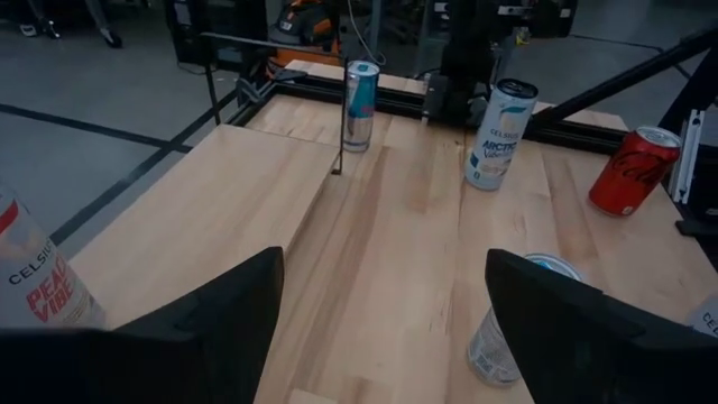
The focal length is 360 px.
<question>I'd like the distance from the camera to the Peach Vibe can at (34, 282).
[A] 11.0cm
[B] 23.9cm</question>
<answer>B</answer>
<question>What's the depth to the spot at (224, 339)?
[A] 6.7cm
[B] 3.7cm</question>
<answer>A</answer>
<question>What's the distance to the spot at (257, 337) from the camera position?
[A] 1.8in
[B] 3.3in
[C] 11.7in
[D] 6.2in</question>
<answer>B</answer>
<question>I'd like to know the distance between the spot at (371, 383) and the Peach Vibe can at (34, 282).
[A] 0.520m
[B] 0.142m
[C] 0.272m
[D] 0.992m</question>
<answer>C</answer>
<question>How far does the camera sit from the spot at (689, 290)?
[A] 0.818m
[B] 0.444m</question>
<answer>B</answer>
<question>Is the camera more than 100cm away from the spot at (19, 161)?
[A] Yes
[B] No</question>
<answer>A</answer>
